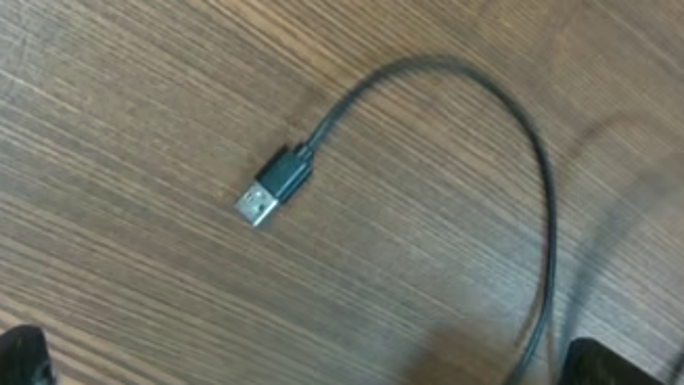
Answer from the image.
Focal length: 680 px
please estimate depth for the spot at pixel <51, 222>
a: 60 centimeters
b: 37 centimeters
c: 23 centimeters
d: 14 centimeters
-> c
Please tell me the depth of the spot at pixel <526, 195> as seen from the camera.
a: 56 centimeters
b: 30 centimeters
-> b
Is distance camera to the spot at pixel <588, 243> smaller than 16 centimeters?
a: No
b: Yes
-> a
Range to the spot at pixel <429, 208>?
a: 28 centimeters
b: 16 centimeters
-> a
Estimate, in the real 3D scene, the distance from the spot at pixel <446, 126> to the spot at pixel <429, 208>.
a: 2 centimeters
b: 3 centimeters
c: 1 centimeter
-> b
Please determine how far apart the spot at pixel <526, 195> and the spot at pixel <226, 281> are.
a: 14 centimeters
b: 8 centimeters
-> a
